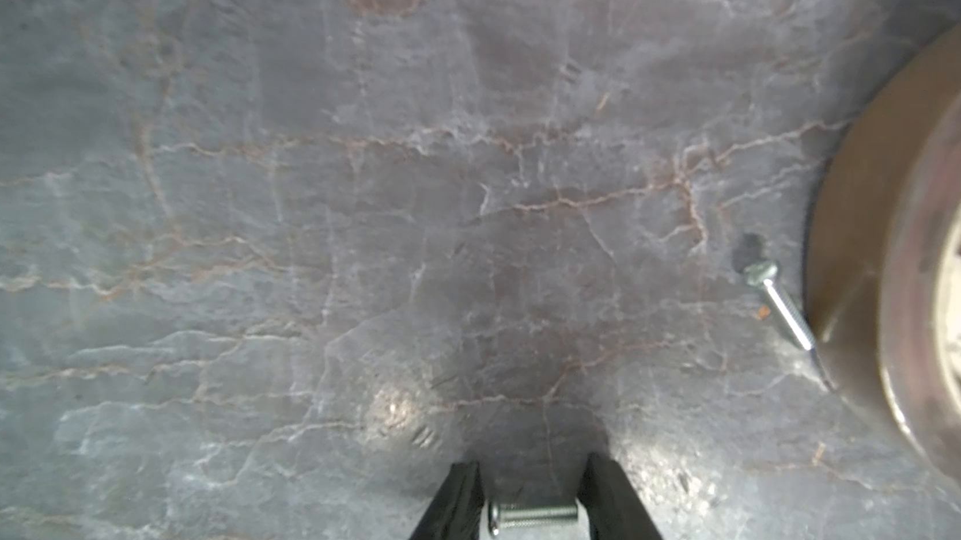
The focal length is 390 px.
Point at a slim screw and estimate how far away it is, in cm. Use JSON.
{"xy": [762, 273], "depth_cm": 8.2}
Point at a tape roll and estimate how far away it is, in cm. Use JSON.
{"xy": [923, 139], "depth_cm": 6.5}
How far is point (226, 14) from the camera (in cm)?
7.7
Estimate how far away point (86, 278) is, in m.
0.087
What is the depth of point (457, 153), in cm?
8.2
